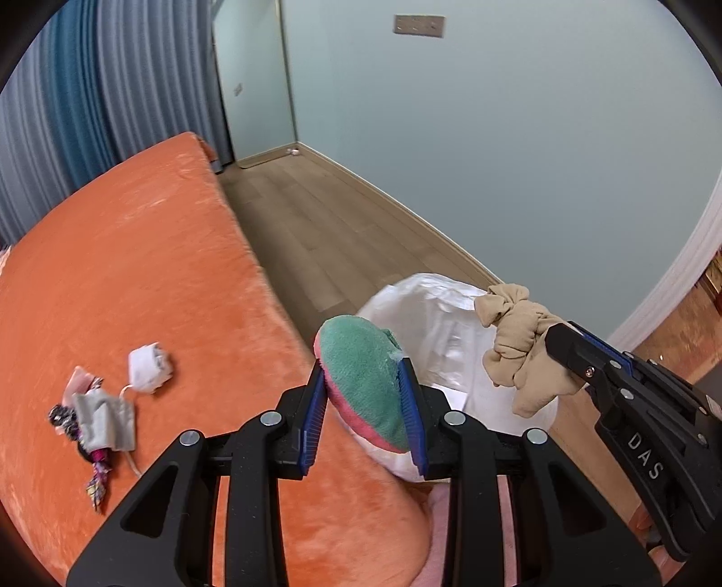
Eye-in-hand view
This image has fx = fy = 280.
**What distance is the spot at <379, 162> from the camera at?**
Approximately 127.7 cm

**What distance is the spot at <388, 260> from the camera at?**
Approximately 114.8 cm

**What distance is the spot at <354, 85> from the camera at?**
Approximately 110.4 cm

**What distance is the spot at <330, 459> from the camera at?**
Approximately 24.3 cm

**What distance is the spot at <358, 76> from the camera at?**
Approximately 105.2 cm

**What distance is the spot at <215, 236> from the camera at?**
Approximately 47.1 cm

